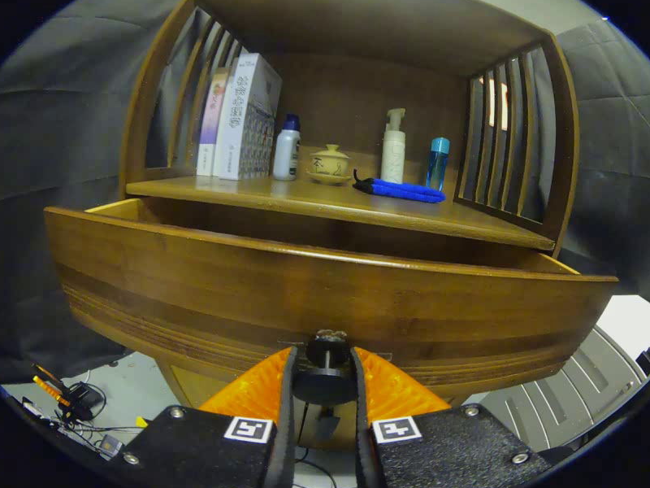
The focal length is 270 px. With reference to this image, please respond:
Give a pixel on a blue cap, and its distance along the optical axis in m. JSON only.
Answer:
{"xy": [292, 123], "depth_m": 0.421}

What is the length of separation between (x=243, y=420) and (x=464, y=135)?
0.66 m

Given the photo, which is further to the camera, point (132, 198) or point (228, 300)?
point (132, 198)

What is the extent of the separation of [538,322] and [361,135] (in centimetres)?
52.0

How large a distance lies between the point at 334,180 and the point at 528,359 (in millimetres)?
422

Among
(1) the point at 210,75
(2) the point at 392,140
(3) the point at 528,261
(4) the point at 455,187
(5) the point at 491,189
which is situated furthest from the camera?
(4) the point at 455,187

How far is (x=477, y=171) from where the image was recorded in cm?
45.5

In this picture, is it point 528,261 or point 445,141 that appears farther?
point 445,141

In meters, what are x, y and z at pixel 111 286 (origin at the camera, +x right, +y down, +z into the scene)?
(-0.169, 0.039, 0.159)

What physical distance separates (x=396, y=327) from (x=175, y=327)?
15.4cm

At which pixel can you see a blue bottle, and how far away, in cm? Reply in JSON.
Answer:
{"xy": [437, 164], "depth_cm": 45.5}

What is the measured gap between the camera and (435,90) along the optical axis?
0.48 meters

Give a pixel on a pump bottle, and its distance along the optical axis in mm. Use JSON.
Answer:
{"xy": [395, 150], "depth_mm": 461}

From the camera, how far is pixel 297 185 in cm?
39.0

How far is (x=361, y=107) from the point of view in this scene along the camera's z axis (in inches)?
20.02

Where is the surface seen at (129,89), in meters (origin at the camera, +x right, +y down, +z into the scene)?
(-0.564, -0.510, 0.472)

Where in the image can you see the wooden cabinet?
(357, 19)

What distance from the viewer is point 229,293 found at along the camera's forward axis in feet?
0.49

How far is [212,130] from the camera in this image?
15.15 inches

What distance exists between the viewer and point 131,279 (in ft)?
0.50

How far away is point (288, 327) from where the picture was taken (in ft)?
0.51

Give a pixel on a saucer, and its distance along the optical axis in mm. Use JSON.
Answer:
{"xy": [331, 180], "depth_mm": 461}

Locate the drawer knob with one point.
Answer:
[326,368]
